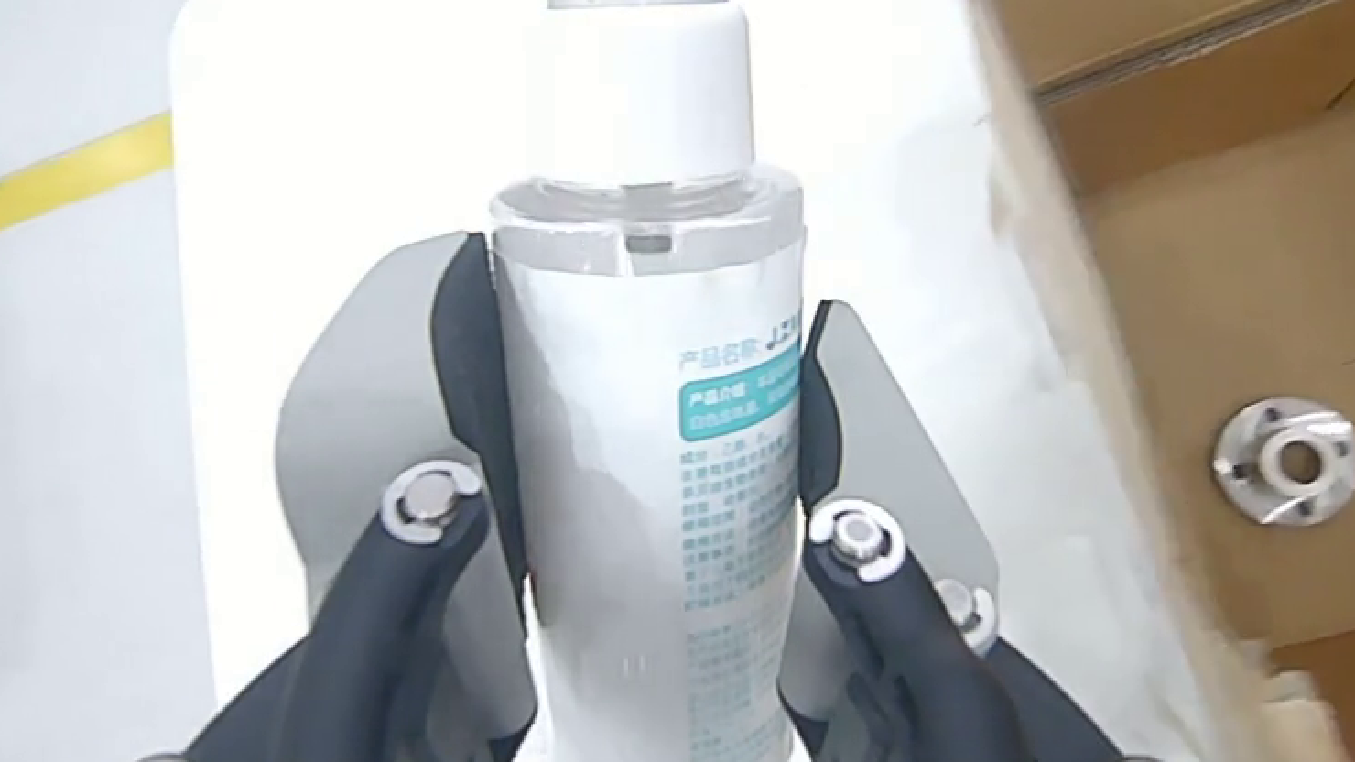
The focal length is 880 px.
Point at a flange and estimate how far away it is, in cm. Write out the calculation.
Location: (1282, 458)
Endpoints: (1287, 398), (1287, 526)
Apparent size = 526 - 398 = 128 px
Physical size ≈ 5.6 cm
Distance from the camera = focal length * physical size / apparent size = 880 * 5.6 / 128 = 38.5 cm
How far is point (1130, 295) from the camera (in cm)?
41.0
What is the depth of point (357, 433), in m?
0.097
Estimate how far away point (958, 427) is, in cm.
42.4
